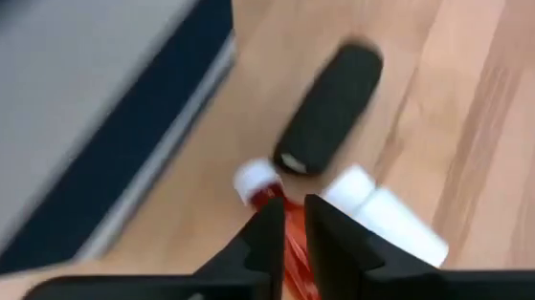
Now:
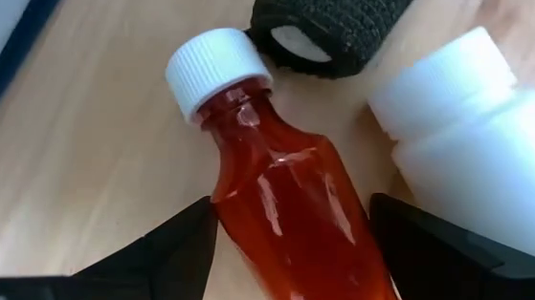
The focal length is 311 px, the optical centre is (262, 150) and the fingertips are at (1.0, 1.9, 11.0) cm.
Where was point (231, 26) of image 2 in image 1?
[264, 155]
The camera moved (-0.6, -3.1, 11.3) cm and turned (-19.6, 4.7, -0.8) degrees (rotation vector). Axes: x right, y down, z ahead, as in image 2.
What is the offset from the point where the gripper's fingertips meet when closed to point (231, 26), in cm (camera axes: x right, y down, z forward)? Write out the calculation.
Match in image 1: (264, 155)
Lens distortion: small, but the point shifts too little to triangulate reliably
Estimated depth ~ 11.6 cm
Right of the camera = (x - centre x) * depth / focal length = (231 - 262) * 11.6 / 311 = -1.2 cm
Down from the camera = (y - centre y) * depth / focal length = (26 - 150) * 11.6 / 311 = -4.6 cm
Offset = (right, down, depth) - fingertips = (-1.2, -4.6, 11.6) - (1.0, 1.9, 11.0) = (-2.2, -6.5, 0.6) cm
If I closed now, would that point be between the fingertips? no
